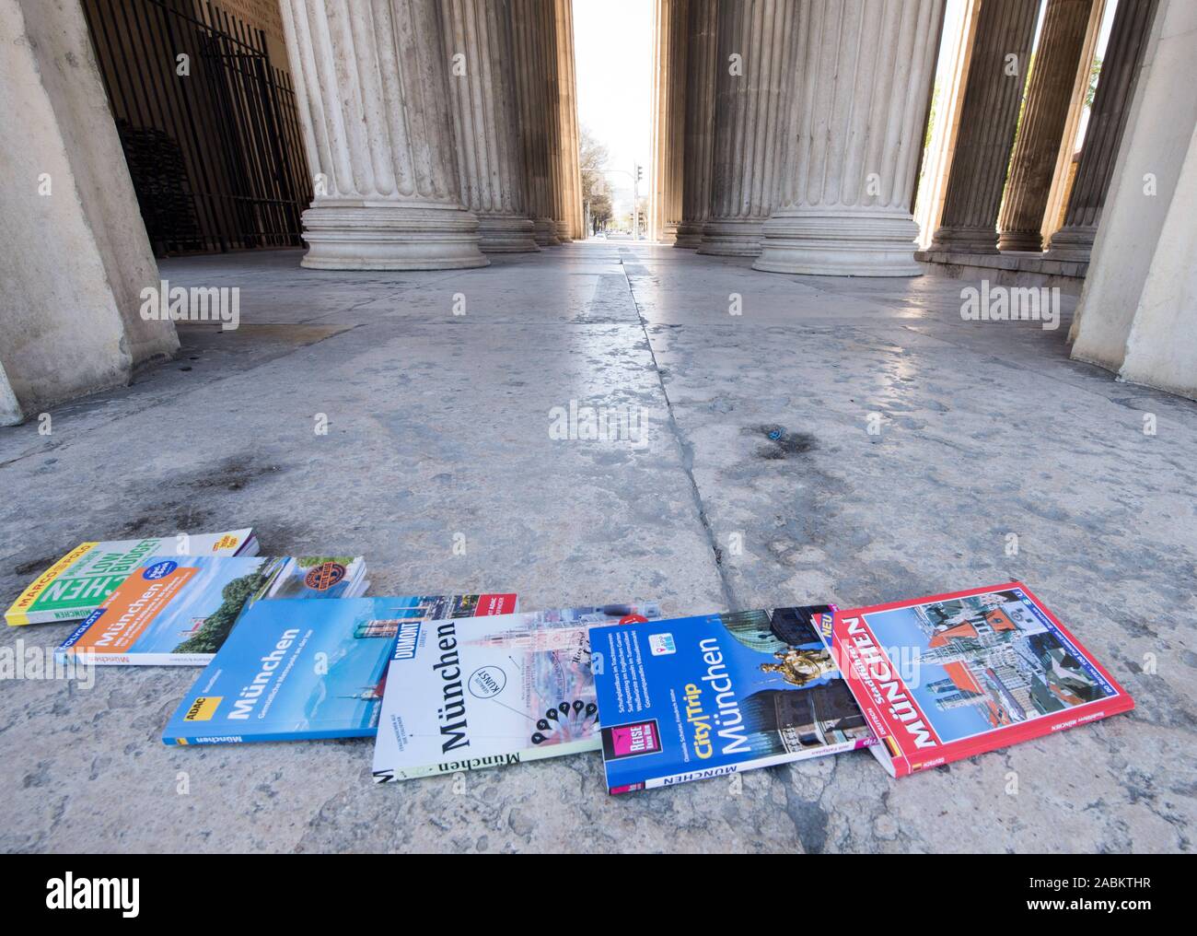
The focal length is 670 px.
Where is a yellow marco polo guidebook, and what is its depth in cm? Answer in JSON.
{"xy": [109, 572], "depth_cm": 44.8}
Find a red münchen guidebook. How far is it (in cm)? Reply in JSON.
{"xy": [966, 675], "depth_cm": 36.9}
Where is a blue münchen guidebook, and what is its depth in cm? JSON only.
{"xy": [307, 667], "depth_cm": 37.3}
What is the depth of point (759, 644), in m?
0.38
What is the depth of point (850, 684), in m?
0.36
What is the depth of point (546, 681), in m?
0.36
